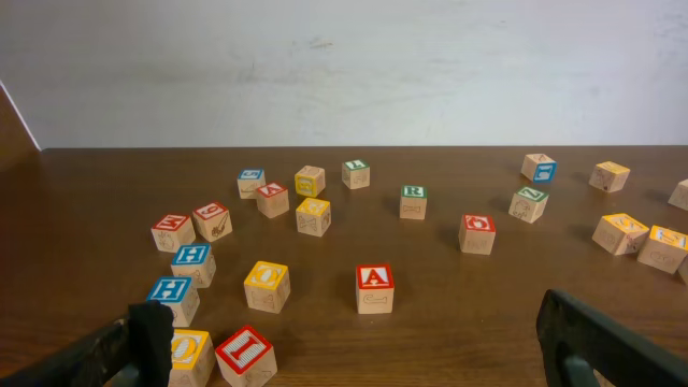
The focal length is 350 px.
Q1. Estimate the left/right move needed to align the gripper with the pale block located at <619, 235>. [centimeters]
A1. 28.8 right

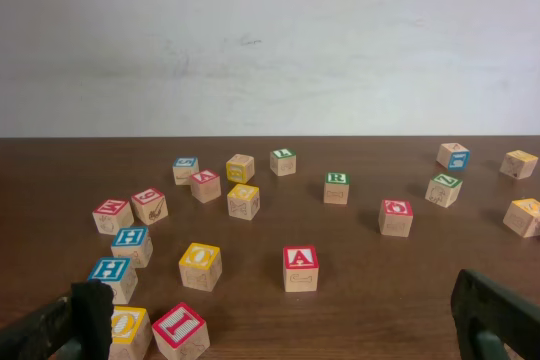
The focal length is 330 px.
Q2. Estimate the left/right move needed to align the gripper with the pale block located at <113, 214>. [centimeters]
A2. 17.8 left

